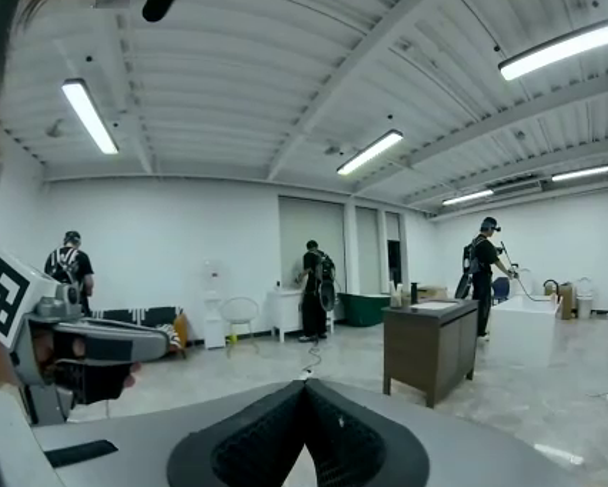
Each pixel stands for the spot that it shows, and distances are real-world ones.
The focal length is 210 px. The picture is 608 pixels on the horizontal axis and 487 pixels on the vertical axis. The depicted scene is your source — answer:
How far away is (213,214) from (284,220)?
4.388 ft

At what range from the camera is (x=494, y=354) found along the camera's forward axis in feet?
5.770

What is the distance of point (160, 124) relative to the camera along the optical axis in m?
2.342

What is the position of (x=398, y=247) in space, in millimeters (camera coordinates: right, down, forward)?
(2530, 71, 5491)

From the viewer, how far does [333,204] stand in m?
4.774

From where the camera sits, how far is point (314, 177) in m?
4.260

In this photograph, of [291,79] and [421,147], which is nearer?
[291,79]

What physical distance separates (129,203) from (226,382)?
319.6cm

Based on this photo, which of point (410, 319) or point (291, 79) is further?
point (291, 79)

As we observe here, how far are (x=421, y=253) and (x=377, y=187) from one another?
229.7 cm

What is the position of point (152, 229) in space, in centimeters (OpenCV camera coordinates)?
(-245.3, -29.7, 310.7)

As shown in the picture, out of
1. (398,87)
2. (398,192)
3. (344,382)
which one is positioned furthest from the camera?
(398,192)

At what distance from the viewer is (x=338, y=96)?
6.201 ft

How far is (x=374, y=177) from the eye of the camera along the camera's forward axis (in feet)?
13.467

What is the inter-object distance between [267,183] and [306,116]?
1894mm

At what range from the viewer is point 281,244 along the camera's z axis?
4.072 metres

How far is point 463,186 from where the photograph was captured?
12.945ft

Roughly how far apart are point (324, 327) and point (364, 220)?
290.3 centimetres

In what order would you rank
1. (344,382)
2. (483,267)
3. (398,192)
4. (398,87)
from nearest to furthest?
1. (344,382)
2. (398,87)
3. (483,267)
4. (398,192)

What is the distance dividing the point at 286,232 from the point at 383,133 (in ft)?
7.801

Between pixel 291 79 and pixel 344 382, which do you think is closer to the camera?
pixel 344 382

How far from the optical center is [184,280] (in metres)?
3.151

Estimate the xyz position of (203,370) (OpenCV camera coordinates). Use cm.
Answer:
(-117.8, 142.9, 207.4)
